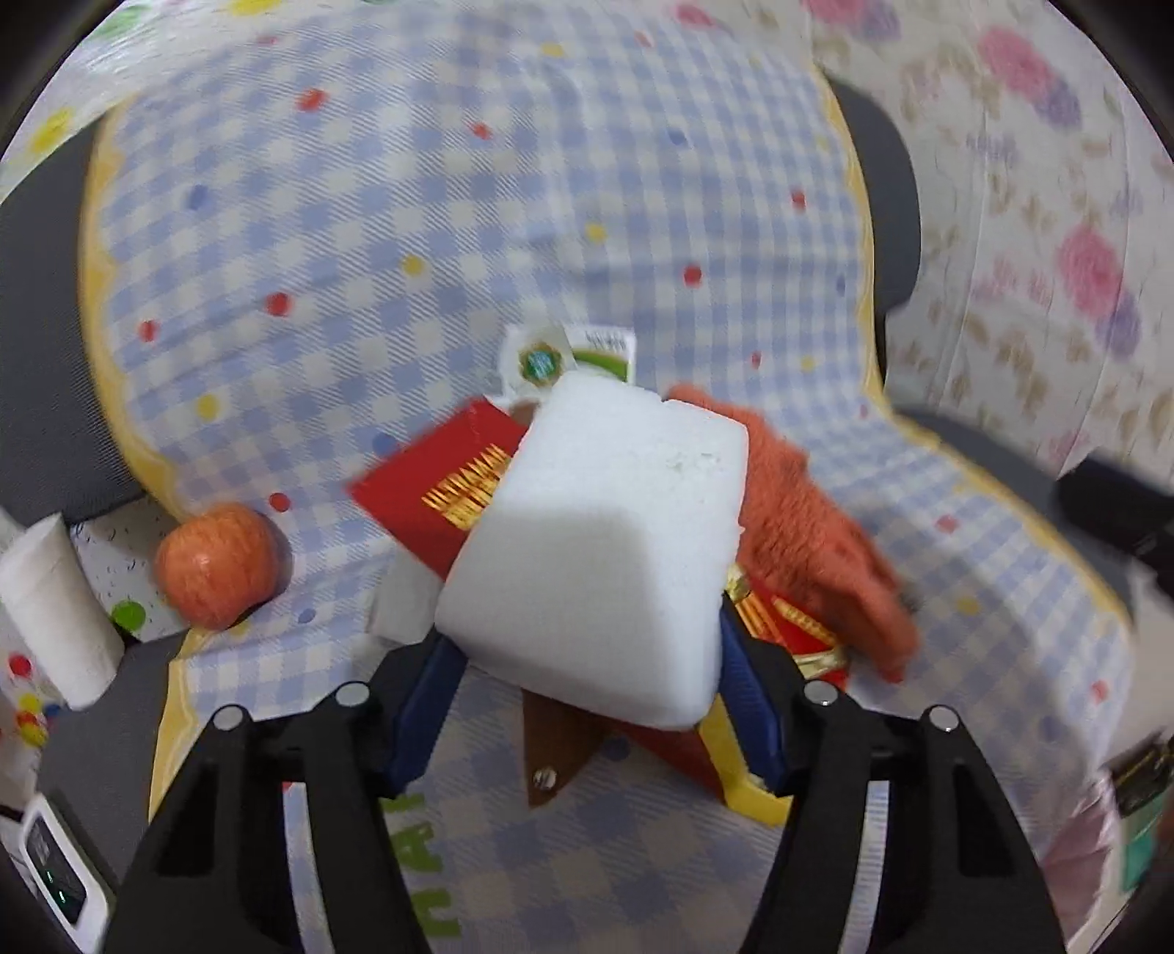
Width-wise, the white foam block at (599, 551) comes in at 6.2 cm.
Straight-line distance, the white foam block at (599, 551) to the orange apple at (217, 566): 20.8 cm.
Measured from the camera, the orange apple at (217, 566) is 17.6 cm away.
